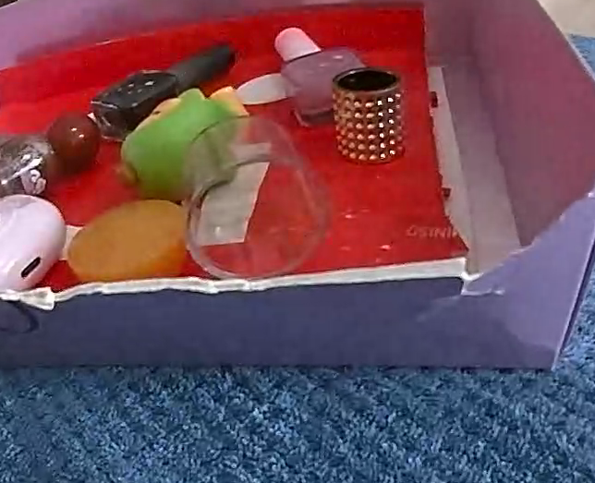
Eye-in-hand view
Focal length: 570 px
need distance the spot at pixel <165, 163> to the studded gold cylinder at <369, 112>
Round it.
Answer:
Roughly 0.07 m
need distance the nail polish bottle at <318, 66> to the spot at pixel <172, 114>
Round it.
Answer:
Roughly 0.08 m
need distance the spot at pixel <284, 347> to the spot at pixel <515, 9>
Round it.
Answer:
Roughly 0.14 m
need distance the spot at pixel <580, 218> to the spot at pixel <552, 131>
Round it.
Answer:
Roughly 0.05 m
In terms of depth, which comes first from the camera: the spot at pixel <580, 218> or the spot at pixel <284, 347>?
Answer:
The spot at pixel <580, 218>
